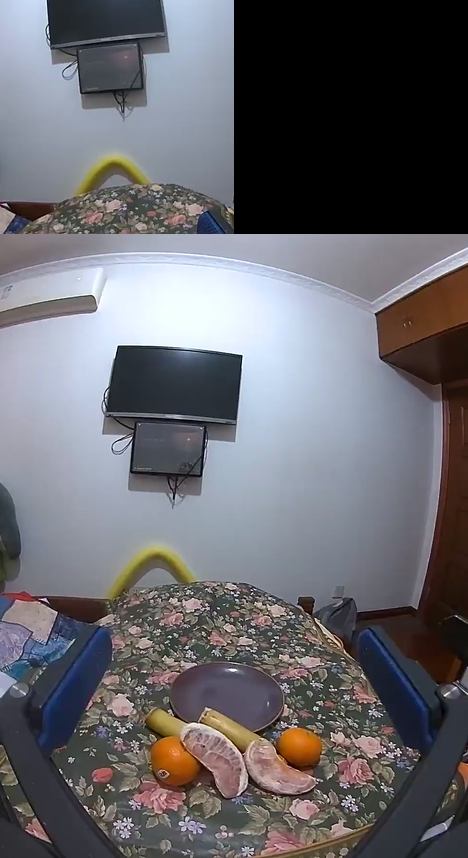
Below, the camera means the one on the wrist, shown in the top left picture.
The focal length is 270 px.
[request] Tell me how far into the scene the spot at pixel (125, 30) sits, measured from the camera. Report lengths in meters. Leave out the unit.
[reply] 1.565
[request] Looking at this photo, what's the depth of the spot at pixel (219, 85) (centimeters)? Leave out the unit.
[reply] 159.8
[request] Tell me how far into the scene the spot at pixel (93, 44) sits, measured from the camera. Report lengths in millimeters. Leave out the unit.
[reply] 1616
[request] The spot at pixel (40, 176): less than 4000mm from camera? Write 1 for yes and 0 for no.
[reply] 1
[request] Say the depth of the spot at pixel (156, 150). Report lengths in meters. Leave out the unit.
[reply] 1.681
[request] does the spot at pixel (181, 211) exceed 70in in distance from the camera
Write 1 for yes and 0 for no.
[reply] 0
